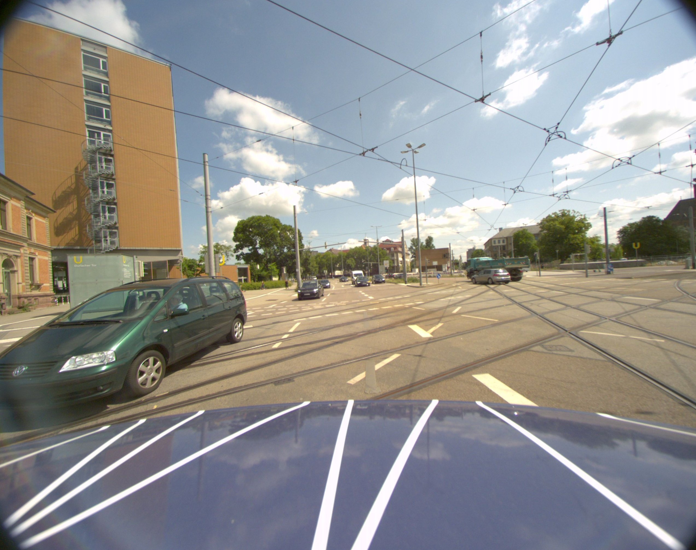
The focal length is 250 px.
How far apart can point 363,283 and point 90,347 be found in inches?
1260

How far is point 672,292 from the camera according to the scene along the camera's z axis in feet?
44.3

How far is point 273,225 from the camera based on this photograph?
222ft

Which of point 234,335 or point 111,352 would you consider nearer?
point 111,352

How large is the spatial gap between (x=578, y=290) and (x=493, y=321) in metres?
14.5

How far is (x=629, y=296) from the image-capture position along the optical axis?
12380 mm

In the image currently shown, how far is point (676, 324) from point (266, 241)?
234 feet

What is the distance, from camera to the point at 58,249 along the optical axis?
114 feet

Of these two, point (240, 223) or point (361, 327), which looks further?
point (240, 223)

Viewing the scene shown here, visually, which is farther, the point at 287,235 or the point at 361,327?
the point at 287,235

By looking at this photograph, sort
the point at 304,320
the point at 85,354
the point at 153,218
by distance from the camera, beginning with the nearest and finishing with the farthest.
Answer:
the point at 85,354 < the point at 304,320 < the point at 153,218

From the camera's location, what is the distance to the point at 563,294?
15.2 metres

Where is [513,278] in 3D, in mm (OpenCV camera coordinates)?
(14162, 325, 21066)

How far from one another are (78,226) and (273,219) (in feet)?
128

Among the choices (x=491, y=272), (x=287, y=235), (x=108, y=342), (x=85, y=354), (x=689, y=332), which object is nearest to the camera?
(x=85, y=354)

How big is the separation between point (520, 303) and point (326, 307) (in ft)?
32.2

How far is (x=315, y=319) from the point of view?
1014 centimetres

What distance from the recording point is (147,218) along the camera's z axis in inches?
1561

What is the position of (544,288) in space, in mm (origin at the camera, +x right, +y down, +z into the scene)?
(15353, 1088, 19226)

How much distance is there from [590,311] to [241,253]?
75605mm

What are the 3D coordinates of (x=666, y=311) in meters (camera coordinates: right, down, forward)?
(11.05, 1.25, 8.47)

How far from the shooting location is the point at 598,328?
256 inches

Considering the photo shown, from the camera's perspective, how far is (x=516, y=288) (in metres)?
20.6
